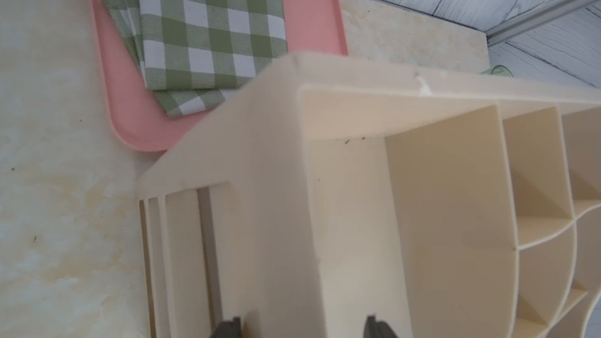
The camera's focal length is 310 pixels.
To bring the fingertips to the folded green checked cloth seen at column 211, row 9, the gripper must move 9 cm to the left, 7 cm up and 30 cm forward.
The sideways and vertical offset from the gripper's axis to the pink tray seen at column 109, row 53 is 17 cm to the left and 3 cm up.
Relative to the camera, the pink tray seen at column 109, row 53 sits at a depth of 29 cm.
